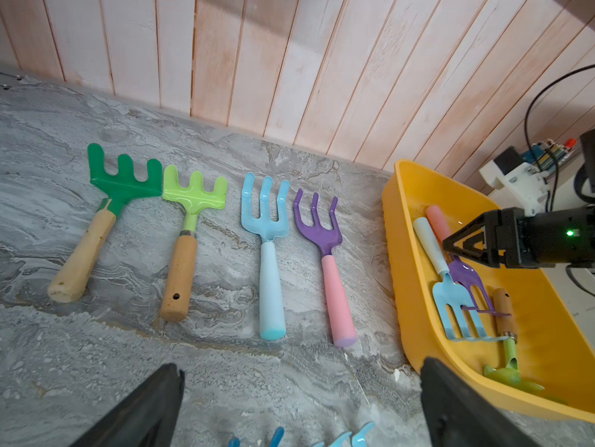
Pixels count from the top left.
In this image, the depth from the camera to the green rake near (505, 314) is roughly 349 millimeters.
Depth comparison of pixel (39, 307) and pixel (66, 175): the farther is pixel (66, 175).
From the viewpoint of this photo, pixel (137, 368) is 196 millimeters away.
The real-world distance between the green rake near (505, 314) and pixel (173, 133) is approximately 546 millimeters.
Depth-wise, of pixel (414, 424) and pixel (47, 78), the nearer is pixel (414, 424).
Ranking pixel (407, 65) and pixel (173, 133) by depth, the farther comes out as pixel (407, 65).
